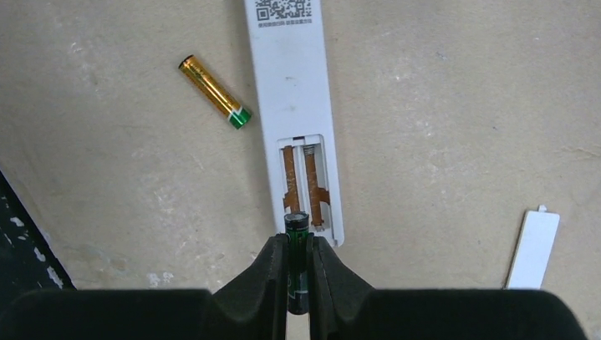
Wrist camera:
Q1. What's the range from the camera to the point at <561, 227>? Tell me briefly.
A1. The range from the camera to the point at <561, 227> is 23.3 centimetres.

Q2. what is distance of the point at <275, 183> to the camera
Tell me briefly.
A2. The point at <275, 183> is at a depth of 18.3 centimetres.

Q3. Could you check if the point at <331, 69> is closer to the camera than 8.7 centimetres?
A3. no

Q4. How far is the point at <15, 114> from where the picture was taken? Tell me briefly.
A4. The point at <15, 114> lies at roughly 17.9 centimetres from the camera.

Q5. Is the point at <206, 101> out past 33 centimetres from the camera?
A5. no

